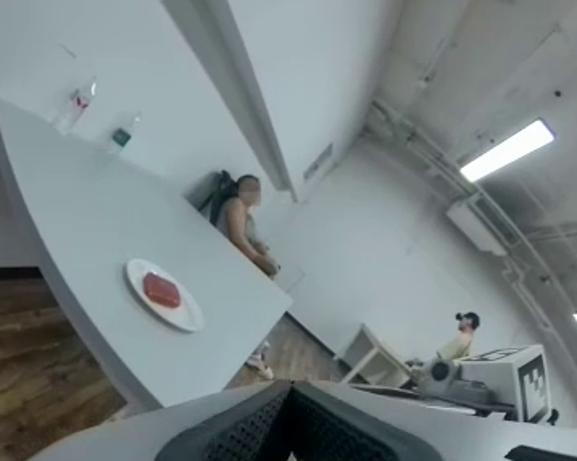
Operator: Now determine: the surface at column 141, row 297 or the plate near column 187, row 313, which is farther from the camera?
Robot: The plate near column 187, row 313
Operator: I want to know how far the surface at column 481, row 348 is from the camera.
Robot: Approximately 3.17 metres
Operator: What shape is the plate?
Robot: The plate is round.
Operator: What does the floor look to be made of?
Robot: Wood or wood-look planks
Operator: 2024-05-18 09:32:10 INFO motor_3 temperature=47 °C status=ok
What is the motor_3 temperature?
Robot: 47 °C
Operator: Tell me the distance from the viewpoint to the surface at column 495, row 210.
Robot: Approximately 2.59 metres
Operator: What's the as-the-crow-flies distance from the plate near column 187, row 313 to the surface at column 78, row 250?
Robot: Approximately 0.21 metres
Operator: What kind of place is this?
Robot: It is an indoor room with white walls and exposed ceiling pipes.
